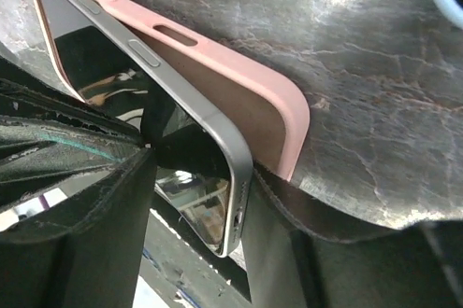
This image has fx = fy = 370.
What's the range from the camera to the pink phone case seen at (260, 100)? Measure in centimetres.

11.0

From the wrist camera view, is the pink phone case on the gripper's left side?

nope

